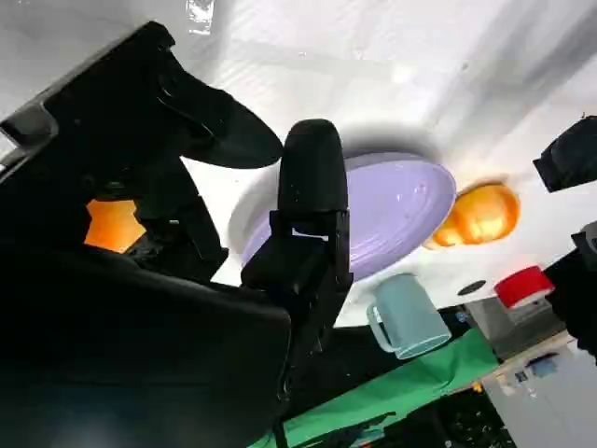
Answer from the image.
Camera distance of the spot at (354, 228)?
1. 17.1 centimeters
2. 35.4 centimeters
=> 2
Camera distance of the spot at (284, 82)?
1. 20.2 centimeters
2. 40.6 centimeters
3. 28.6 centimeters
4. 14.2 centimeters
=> 1
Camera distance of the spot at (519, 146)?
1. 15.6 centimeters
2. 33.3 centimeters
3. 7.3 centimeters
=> 2
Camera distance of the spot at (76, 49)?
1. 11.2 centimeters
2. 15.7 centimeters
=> 2
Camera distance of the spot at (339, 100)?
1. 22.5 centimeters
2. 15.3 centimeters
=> 1
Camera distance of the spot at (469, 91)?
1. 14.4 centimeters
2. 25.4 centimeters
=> 2
